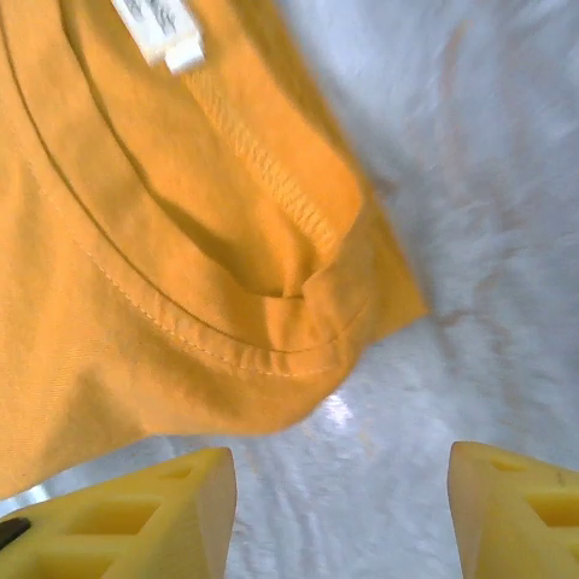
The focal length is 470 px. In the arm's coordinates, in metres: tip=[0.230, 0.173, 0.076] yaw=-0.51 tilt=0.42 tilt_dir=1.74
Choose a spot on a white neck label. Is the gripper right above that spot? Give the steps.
White neck label: at (162, 27)
Spot straight below the gripper: (394, 372)
Error right in the image: about -0.056 m
Error up in the image: about 0.103 m
Image right, in the arm's axes = (cos(yaw), sin(yaw)) = (cos(-0.51), sin(-0.51)) = (0.873, -0.488)
Image up, in the arm's axes = (-sin(yaw), cos(yaw)) = (0.488, 0.873)
Move = error right * image right + error up * image up = -0.056 * (0.873, -0.488) + 0.103 * (0.488, 0.873) = (0.001, 0.117) m
New position = tip + move = (0.230, 0.173) + (0.001, 0.117) = (0.231, 0.290) m
Length of the move = sqrt(0.001^2 + 0.117^2) = 0.117 m
Lined up (within 0.02 m)? 0.117 >= 0.02, so no
